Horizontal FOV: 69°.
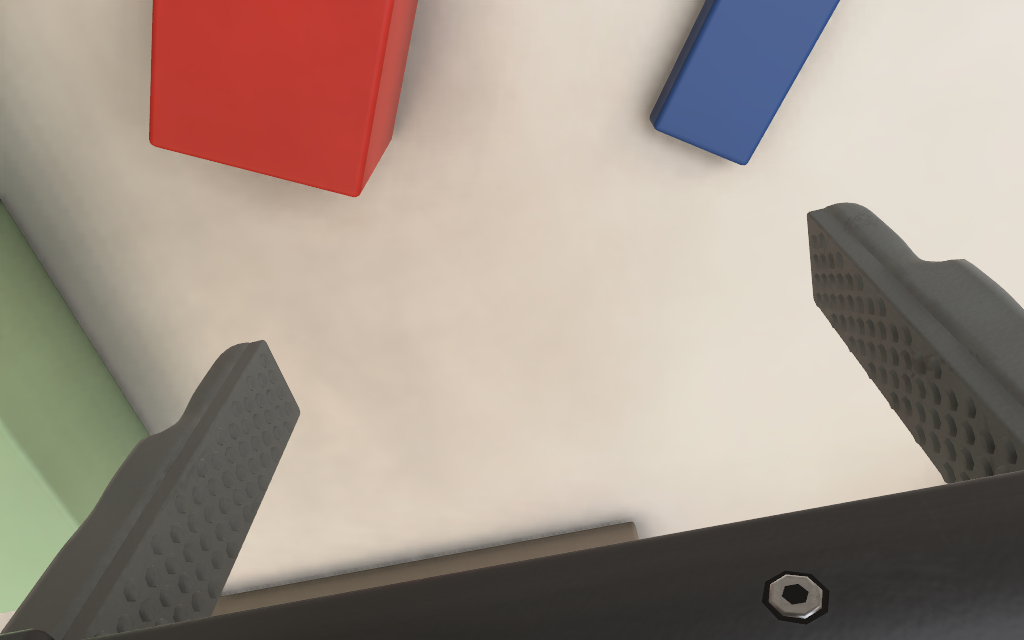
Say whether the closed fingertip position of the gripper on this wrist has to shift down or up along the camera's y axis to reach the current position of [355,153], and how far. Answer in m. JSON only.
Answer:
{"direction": "up", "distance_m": 0.046}

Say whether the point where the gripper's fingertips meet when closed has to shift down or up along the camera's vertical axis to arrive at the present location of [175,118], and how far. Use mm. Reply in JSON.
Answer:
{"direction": "up", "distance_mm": 55}

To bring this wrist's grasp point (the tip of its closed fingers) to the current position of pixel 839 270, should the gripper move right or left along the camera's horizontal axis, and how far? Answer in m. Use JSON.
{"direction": "right", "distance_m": 0.052}

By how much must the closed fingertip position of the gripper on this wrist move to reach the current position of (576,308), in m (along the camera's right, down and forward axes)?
(0.021, -0.005, 0.145)

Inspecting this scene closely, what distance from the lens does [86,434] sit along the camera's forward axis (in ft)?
0.965

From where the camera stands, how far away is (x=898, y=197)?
27.3cm

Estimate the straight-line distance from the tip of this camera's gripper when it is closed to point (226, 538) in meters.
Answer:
0.070

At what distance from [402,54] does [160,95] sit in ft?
0.240

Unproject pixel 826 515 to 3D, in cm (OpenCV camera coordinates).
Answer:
(2.6, 1.6, 6.2)

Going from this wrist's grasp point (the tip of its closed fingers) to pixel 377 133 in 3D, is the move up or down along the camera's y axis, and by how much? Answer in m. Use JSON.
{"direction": "up", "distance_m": 0.055}

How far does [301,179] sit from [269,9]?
0.045 metres

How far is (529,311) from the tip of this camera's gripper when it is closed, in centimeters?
14.6

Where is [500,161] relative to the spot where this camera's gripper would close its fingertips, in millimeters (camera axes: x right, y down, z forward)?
(-9, -57, 116)

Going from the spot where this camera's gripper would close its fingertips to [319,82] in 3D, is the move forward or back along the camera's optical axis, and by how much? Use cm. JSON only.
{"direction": "forward", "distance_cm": 4.5}

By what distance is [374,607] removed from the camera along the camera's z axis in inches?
2.59

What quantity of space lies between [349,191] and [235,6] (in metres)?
0.055

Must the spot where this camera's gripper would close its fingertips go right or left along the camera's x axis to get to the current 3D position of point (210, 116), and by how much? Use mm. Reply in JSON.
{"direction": "left", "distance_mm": 87}

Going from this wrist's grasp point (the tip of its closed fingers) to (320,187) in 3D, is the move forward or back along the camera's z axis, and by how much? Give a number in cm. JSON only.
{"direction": "forward", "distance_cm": 6.0}

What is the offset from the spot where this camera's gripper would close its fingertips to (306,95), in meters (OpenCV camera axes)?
(-0.060, -0.060, 0.047)

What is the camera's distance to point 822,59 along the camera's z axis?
25.0 cm
